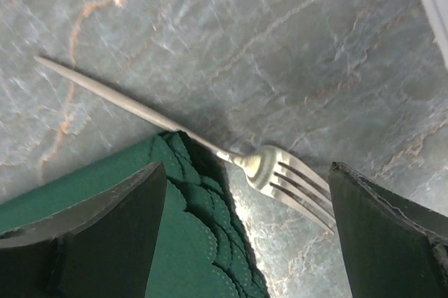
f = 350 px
If you read the photo like a line of English text, does the slim pale handle come before or after the middle? before
Where would you grab the slim pale handle, its left or right side, to pull it out toward the nearest side edge of the image? left
